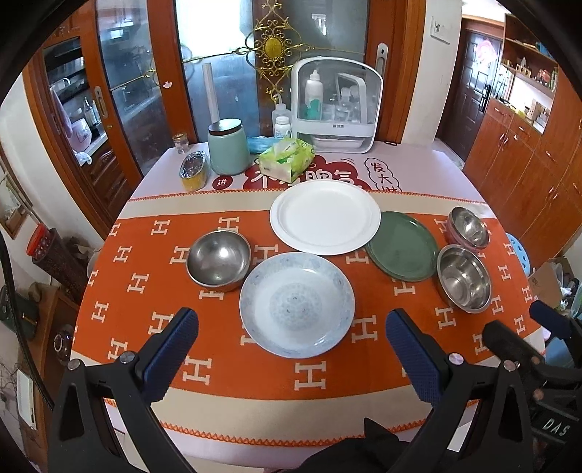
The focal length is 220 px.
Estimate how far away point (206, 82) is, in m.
0.50
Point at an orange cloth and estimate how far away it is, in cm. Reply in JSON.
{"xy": [145, 291], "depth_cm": 36.4}
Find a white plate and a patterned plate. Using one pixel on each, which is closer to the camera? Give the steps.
White plate: pixel (325, 217), depth ≈ 46.9 cm
Patterned plate: pixel (297, 303), depth ≈ 35.2 cm
Comparison: 35.2 < 46.9
Closer to the camera: patterned plate
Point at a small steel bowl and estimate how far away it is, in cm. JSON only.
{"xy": [218, 259], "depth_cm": 37.7}
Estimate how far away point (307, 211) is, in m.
0.48
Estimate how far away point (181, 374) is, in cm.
27.9
